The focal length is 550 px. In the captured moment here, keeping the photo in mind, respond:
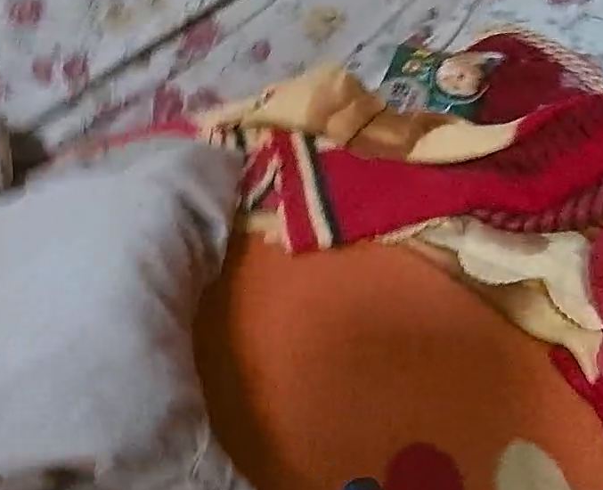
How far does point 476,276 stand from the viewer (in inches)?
8.61

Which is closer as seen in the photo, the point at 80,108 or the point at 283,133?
the point at 283,133

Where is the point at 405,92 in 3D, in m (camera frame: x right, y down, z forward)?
(0.066, -0.093, 0.325)

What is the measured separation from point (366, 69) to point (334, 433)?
0.877ft

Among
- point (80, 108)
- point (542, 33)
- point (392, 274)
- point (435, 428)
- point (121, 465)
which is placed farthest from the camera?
point (80, 108)

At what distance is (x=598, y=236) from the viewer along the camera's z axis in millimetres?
203

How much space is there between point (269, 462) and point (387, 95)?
0.24 metres

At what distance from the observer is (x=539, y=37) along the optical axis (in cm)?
29.4

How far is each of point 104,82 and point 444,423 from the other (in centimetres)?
29.4

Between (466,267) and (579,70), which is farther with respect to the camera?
(579,70)

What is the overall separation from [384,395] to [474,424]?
33mm

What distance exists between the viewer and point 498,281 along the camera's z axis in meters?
0.21

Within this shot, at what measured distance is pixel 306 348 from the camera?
20.2 cm

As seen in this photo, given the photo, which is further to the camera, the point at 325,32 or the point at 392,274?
the point at 325,32

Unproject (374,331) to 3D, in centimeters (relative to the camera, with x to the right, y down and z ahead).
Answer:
(2.8, 3.2, 20.5)

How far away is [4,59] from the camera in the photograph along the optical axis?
32.4 cm

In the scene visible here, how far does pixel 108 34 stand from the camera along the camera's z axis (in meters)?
0.33

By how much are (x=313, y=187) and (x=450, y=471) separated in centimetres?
15.1

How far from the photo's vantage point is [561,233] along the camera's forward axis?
0.23 meters

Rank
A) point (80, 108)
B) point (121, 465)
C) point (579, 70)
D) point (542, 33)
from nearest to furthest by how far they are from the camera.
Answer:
1. point (121, 465)
2. point (579, 70)
3. point (542, 33)
4. point (80, 108)

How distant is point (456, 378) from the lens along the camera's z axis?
18.6 cm

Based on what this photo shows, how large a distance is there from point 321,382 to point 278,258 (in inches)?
2.72

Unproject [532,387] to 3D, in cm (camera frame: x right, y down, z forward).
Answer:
(8.6, 4.7, 18.3)
